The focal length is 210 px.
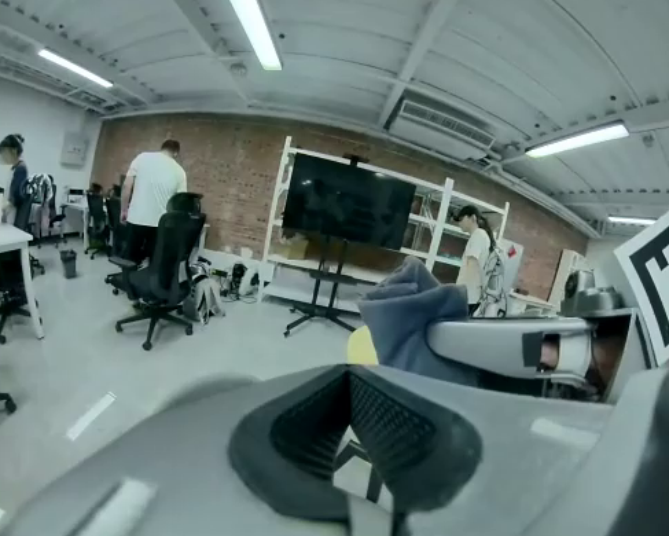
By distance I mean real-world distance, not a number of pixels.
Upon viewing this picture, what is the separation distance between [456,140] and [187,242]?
308.2 cm

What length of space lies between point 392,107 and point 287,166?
146.0cm

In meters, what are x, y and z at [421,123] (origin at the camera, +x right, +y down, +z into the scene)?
(1.033, -1.758, 2.076)

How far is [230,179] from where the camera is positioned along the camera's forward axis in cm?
275.8

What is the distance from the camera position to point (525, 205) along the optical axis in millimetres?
2810

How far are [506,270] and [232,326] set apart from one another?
3506 mm

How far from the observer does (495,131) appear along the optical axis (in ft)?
6.306

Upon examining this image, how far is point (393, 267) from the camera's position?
2.945 meters

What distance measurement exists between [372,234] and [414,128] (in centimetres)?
156.4

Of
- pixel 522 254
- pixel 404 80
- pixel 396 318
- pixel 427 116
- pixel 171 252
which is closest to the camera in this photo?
pixel 396 318

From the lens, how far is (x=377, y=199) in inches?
74.50

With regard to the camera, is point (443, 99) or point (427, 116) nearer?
point (443, 99)

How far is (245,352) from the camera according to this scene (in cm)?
155.8

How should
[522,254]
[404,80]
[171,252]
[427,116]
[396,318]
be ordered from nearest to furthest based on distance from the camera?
[396,318], [171,252], [404,80], [427,116], [522,254]

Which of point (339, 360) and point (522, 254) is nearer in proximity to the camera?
point (339, 360)

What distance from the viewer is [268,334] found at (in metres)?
1.877

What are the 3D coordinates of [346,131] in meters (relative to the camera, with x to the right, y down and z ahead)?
(0.161, -1.951, 2.626)

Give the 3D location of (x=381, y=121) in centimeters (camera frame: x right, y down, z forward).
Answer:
(62.4, -200.8, 243.8)

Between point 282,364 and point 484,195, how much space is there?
3.659 metres

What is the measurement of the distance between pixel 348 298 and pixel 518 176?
11.691 ft

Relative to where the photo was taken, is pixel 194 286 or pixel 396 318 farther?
pixel 194 286

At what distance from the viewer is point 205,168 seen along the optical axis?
2.712 m

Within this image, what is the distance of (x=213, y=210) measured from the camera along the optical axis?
2847 millimetres
